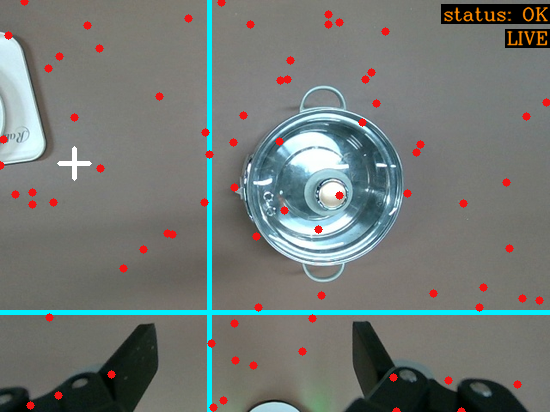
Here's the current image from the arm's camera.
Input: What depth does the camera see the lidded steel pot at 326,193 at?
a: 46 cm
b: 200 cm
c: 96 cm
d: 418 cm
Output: a
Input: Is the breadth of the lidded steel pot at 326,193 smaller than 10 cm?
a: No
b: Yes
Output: a
